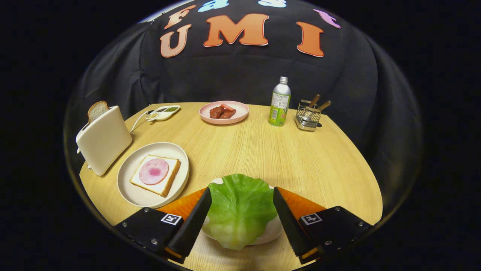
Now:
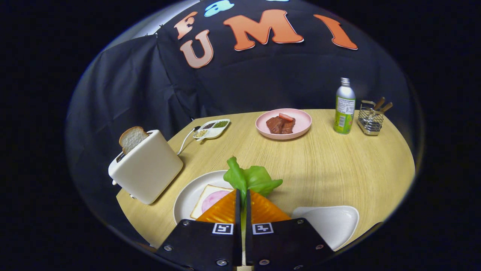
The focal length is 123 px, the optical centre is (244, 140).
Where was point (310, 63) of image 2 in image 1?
[266, 65]
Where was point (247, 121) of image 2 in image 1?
[195, 109]
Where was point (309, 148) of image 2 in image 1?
[240, 133]
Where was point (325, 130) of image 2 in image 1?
[260, 121]
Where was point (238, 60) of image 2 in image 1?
[203, 54]
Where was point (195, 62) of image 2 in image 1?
[166, 52]
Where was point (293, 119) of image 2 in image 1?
[233, 110]
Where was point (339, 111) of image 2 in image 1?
[273, 105]
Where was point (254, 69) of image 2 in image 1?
[214, 63]
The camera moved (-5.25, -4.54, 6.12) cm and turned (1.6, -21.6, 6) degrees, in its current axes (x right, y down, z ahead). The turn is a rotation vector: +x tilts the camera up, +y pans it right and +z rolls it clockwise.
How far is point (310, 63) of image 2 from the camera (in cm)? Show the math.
In image 1: (266, 65)
Lens distortion: too large to triangulate
Estimated depth ≈ 40.8 cm
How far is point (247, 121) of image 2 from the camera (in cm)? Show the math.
In image 1: (195, 109)
Lens distortion: too large to triangulate
Estimated depth ≈ 55.2 cm
